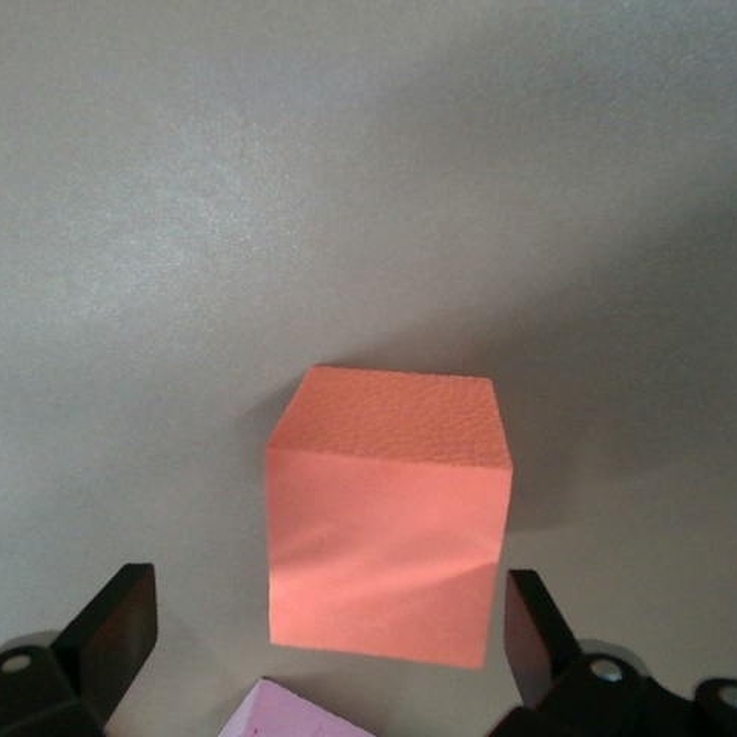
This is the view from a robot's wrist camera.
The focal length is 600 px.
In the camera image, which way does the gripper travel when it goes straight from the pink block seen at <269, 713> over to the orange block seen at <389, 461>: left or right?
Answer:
right
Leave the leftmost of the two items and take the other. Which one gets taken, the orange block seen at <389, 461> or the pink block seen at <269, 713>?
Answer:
the orange block
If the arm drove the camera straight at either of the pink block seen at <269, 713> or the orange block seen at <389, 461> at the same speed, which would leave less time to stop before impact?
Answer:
the orange block
